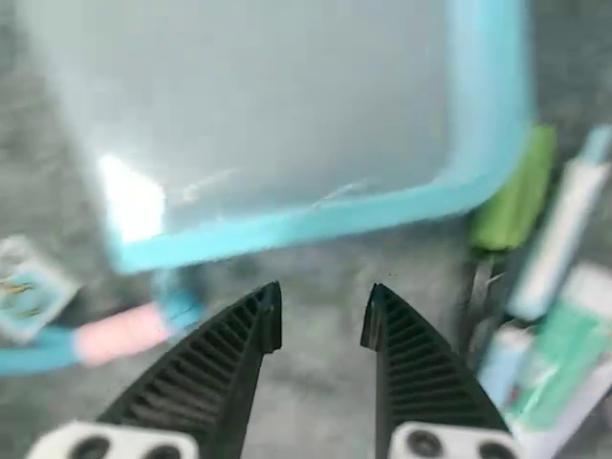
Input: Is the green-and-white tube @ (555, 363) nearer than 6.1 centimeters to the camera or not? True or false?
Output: False.
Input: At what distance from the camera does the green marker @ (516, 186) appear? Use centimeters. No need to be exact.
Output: 13 centimeters.
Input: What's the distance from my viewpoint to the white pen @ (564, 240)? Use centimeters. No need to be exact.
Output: 14 centimeters.
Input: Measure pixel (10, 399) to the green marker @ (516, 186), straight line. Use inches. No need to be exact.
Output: 8 inches.
